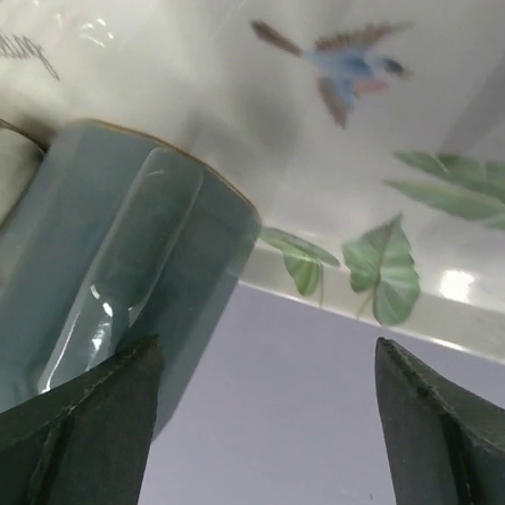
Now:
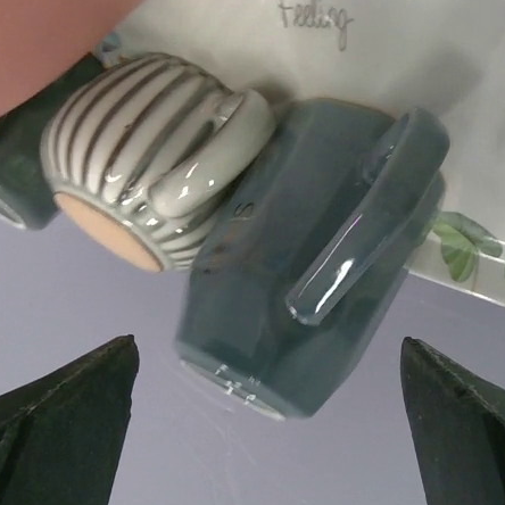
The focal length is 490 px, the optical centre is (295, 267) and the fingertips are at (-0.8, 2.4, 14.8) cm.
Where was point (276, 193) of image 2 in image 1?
[35, 237]
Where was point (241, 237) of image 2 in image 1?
[1, 291]
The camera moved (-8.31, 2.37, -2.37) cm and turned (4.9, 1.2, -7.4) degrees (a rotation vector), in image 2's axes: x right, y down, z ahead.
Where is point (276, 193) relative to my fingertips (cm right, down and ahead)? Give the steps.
Match in image 1: (35, 237)
Lens distortion: small
With the camera's turn undone = (35, 237) rotated by (-4.9, -1.2, 7.4) degrees = (26, 245)
Parallax in x = 26 - 276 = -250 px
Pixels from centre = 26 - 295 = -269 px
Depth = (focal length · move right - pixels from centre · move ahead) / parallax = (490 · (-8.31) - (-269) · (-2.37)) / (-250) = (-4071.9 - 637.53) / (-250) = -4709.43 / (-250) = 18.8 cm
Right of the camera = (x - centre x) · depth / focal length = (276 - 295) · 18.8 / 490 = -0.7 cm
Down from the camera = (y - centre y) · depth / focal length = (193 - 267) · 18.8 / 490 = -2.8 cm
From the fingertips = (right, down, depth) - fingertips = (-0.7, -2.8, 18.8) - (-0.8, 2.4, 14.8) = (0.1, -5.2, 4.0) cm
If I closed now, would that point be between the fingertips? no
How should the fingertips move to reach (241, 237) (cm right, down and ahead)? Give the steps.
Match in image 1: (1, 291)
Lens distortion: small
With the camera's turn undone = (1, 291) rotated by (-4.9, -1.2, 7.4) degrees = (-18, 294)
Parallax in x = -18 - 241 = -259 px
Pixels from centre = -18 - 295 = -313 px
Depth = (focal length · move right - pixels from centre · move ahead) / parallax = (490 · (-8.31) - (-313) · (-2.37)) / (-259) = (-4071.9 - 741.81) / (-259) = -4813.71 / (-259) = 18.6 cm
Right of the camera = (x - centre x) · depth / focal length = (241 - 295) · 18.6 / 490 = -2.0 cm
Down from the camera = (y - centre y) · depth / focal length = (237 - 267) · 18.6 / 490 = -1.1 cm
From the fingertips = (right, down, depth) - fingertips = (-2.0, -1.1, 18.6) - (-0.8, 2.4, 14.8) = (-1.2, -3.5, 3.8) cm
If I closed now, would that point be between the fingertips? no
